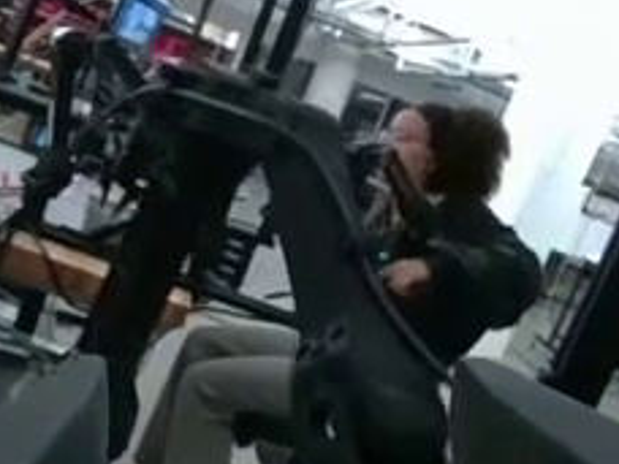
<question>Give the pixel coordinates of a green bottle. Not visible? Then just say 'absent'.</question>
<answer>absent</answer>
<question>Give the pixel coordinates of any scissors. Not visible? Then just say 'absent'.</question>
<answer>absent</answer>
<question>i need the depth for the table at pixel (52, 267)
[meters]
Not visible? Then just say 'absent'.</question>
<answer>Roughly 1.69m.</answer>
